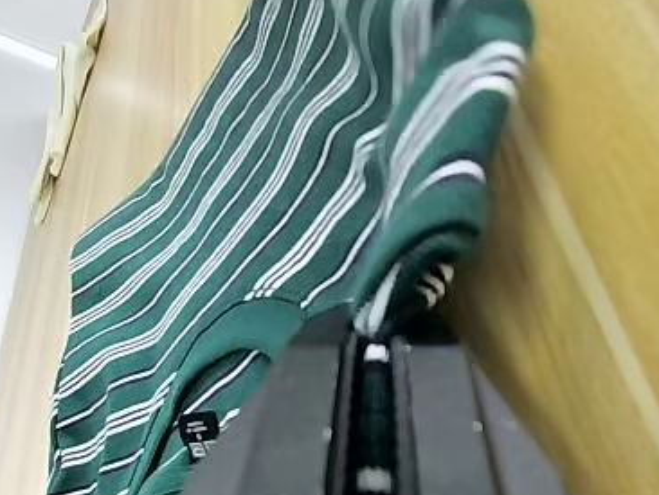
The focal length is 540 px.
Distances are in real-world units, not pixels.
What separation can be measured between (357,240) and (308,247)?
0.077 ft

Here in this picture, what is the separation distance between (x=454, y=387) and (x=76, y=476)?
0.812ft

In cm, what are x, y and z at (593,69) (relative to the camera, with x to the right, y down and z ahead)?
(5.1, -3.4, 10.2)

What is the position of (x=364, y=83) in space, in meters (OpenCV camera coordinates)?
(0.009, -0.043, 0.144)

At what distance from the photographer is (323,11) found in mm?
169

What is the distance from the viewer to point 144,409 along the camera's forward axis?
22.0 cm

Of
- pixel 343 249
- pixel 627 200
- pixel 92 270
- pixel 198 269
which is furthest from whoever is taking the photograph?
pixel 92 270

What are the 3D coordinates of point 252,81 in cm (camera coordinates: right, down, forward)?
(-2.8, -6.2, 20.7)

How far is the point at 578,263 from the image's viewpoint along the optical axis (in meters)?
0.095

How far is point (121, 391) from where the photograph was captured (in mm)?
240

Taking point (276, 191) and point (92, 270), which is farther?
point (92, 270)

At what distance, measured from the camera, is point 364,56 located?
0.143m

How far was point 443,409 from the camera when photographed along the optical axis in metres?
0.068

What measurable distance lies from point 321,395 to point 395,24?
0.301 ft

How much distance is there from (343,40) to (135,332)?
6.20 inches

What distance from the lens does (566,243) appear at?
0.319 ft

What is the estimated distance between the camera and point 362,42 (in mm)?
142

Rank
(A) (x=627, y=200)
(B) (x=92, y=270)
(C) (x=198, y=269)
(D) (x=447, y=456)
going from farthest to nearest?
(B) (x=92, y=270), (C) (x=198, y=269), (A) (x=627, y=200), (D) (x=447, y=456)

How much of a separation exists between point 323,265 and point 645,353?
81 mm

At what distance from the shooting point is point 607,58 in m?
0.100

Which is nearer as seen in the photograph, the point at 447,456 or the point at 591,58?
the point at 447,456

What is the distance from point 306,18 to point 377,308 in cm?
12.6

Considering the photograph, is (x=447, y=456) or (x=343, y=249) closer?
(x=447, y=456)
